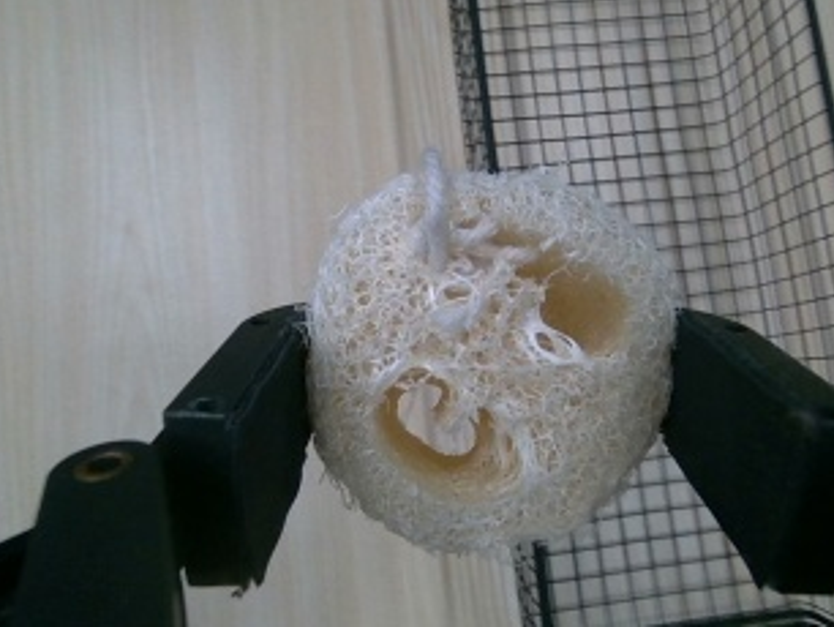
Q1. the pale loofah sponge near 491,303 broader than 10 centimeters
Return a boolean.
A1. false

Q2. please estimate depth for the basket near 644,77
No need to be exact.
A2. The camera is 32 centimeters from the basket near 644,77.

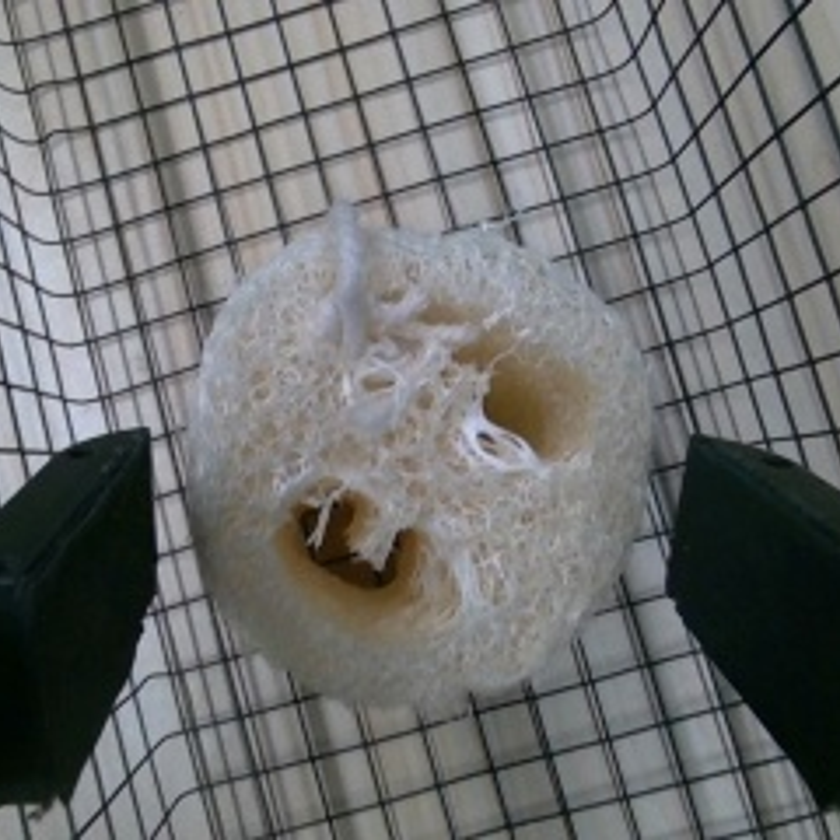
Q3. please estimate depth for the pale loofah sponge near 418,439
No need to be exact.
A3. The camera is 9 centimeters from the pale loofah sponge near 418,439.

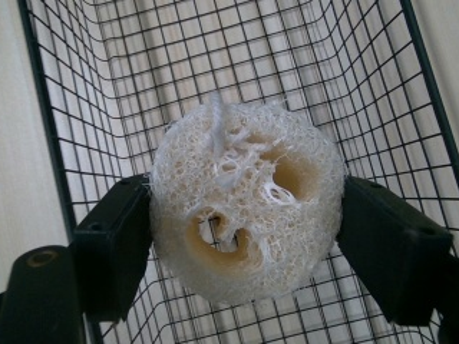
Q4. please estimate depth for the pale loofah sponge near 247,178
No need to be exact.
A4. The camera is 9 centimeters from the pale loofah sponge near 247,178.

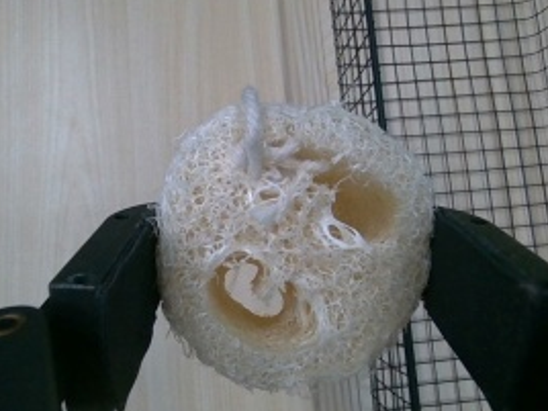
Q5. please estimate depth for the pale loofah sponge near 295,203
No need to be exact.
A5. The camera is 9 centimeters from the pale loofah sponge near 295,203.

